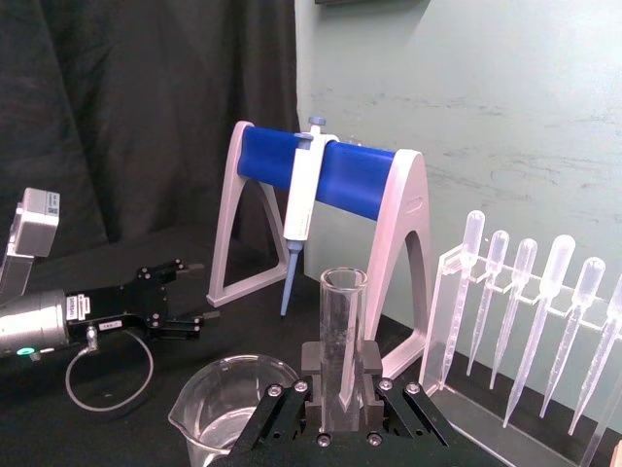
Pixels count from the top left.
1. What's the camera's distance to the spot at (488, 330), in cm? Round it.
80 centimeters
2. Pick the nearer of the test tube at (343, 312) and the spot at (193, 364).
The test tube at (343, 312)
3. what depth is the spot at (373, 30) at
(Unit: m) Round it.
0.78 meters
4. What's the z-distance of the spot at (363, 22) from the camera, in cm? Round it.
79 centimeters
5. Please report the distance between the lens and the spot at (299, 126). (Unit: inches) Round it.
39 inches
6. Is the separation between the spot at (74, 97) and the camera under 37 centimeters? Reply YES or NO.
NO
